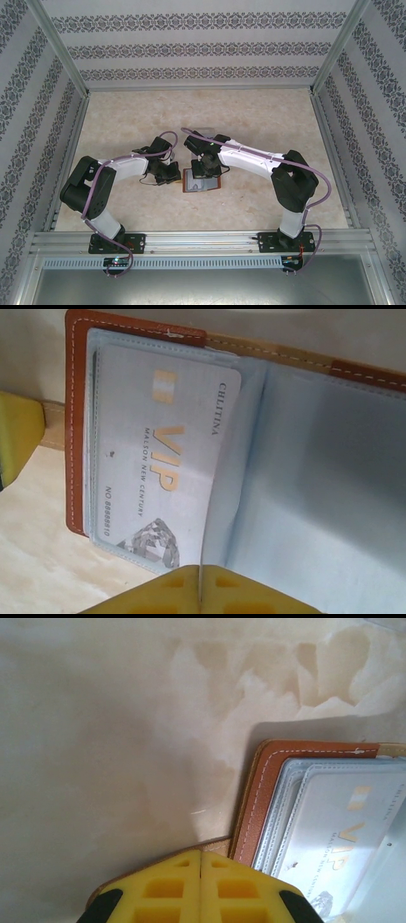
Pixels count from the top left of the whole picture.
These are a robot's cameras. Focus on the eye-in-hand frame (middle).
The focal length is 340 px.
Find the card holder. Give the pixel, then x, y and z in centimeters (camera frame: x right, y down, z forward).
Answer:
(330, 484), at (4.6, 0.8, 12.4)

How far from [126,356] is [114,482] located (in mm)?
53

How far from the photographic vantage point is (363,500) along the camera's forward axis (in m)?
0.122

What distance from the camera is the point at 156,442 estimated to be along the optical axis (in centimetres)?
13.5

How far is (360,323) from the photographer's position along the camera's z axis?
11.8 cm

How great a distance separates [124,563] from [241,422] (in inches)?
3.91

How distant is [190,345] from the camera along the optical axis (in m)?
0.123

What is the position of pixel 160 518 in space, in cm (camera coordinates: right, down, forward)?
(-1.8, 2.4, 14.7)

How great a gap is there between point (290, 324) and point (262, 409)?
3.2cm

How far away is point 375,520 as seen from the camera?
0.123m

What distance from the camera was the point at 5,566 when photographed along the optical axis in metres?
0.192

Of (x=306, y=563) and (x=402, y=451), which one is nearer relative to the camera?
(x=402, y=451)

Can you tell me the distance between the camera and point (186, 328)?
0.125m

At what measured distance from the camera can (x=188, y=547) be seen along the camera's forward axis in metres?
0.149

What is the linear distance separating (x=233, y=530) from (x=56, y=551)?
10.0 centimetres

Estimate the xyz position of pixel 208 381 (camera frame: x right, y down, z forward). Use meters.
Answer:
(0.002, -0.029, 0.122)

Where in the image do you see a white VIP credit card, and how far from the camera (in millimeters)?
[161,492], 142 millimeters

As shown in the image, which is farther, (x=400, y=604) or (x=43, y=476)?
(x=43, y=476)
